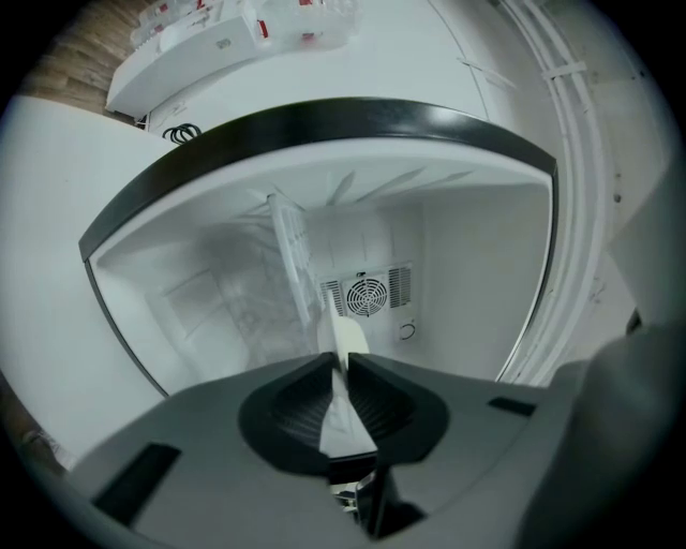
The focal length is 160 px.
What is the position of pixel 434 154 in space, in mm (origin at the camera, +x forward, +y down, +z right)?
(59, -55, 44)

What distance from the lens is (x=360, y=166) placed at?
0.067m

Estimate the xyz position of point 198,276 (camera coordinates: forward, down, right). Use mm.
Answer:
(187, 4, -203)

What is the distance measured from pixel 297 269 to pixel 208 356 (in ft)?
0.639

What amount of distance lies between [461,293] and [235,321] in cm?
38.9

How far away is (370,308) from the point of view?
31.4 centimetres

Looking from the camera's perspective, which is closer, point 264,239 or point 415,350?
point 264,239

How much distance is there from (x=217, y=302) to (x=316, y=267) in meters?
0.177

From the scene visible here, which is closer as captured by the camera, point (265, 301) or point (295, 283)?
point (295, 283)

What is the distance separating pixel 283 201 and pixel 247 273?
0.212 metres

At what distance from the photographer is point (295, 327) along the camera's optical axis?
32.0 centimetres

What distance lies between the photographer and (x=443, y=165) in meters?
0.070

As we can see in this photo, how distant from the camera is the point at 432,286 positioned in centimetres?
29.8

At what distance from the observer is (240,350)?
0.249 meters

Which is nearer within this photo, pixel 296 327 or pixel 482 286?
pixel 482 286

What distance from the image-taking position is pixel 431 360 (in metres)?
0.317

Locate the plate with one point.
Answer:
[349,341]

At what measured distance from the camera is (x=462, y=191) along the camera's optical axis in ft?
0.553
